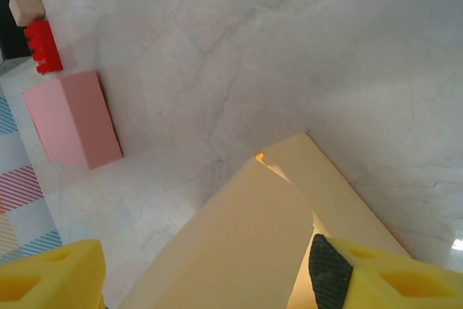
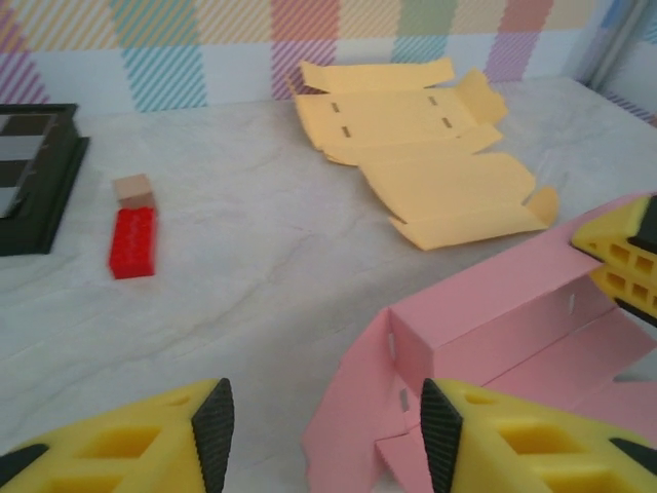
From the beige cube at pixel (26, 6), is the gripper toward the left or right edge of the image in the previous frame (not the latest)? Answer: right
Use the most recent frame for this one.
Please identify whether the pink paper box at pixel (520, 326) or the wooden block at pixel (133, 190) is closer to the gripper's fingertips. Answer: pink paper box
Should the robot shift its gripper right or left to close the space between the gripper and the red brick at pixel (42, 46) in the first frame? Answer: left
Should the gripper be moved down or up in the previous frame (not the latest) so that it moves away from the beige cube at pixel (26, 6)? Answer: down
